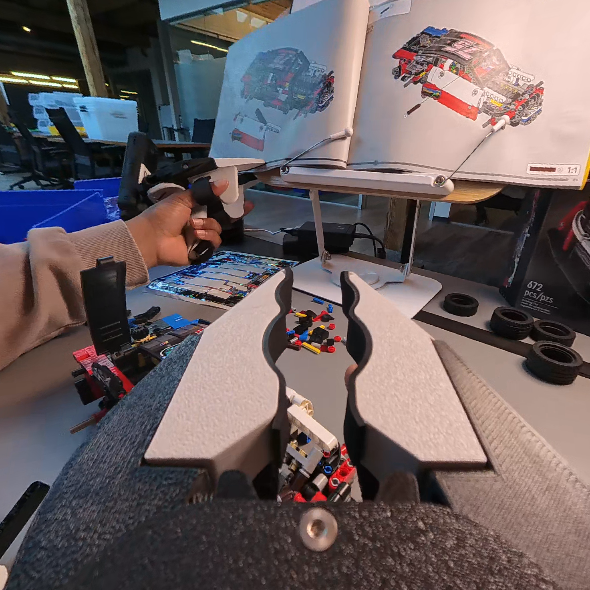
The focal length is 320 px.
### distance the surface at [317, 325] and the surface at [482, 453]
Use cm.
33.3 cm

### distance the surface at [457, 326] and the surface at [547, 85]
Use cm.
26.9 cm

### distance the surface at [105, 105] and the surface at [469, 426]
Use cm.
488.1 cm

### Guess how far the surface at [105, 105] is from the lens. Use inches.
152.8 in

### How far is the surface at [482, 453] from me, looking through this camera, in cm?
6.0 cm

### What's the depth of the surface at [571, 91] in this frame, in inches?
12.2 in

